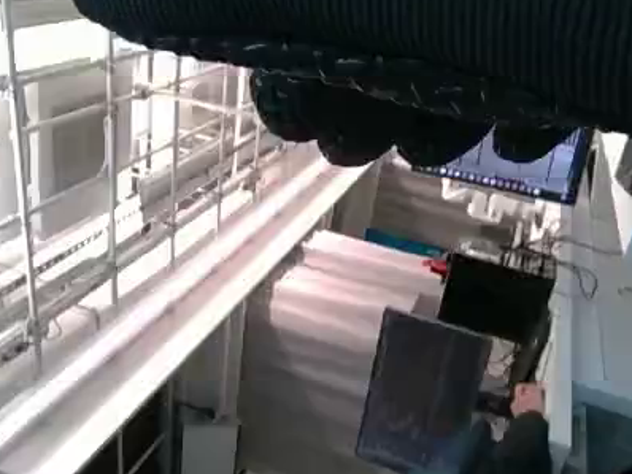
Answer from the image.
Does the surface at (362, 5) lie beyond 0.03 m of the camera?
yes
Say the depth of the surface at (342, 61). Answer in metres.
0.067 m
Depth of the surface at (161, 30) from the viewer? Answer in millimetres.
74 mm
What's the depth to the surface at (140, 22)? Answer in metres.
0.075 m
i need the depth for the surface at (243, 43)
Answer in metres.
0.071 m
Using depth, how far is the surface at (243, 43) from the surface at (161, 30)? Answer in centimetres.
1.0 cm
